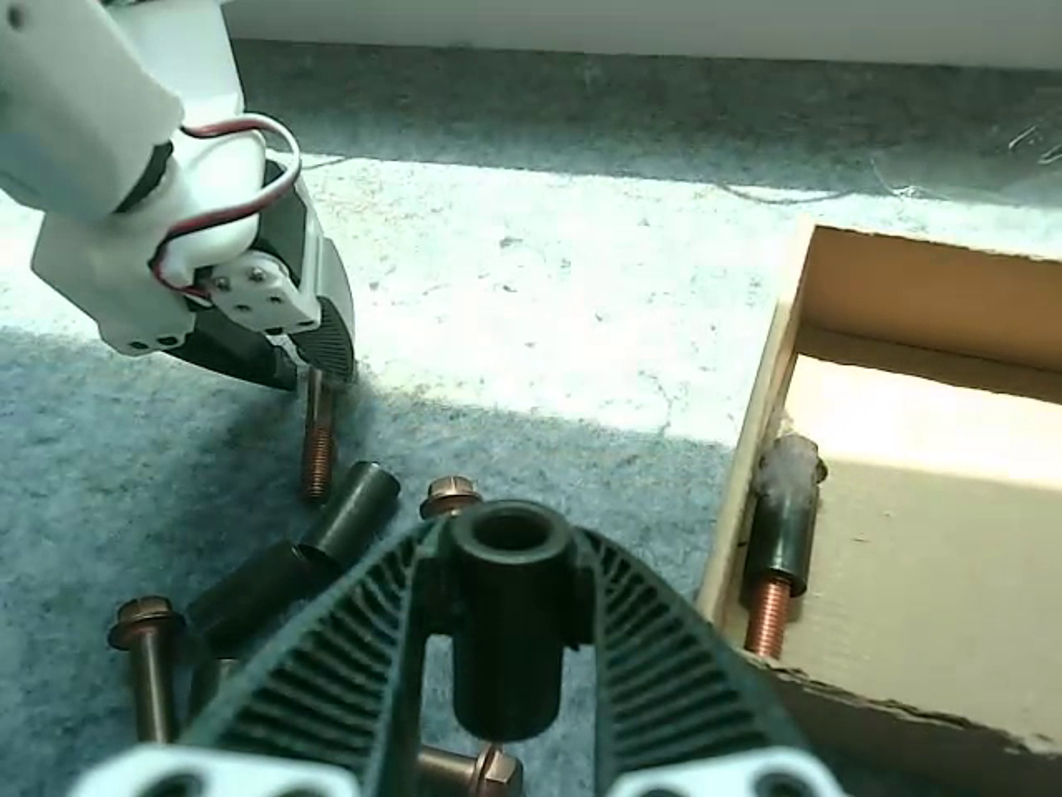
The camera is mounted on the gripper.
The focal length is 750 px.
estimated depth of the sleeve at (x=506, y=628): 0.114 m
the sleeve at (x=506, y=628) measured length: 0.039 m
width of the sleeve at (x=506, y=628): 0.020 m
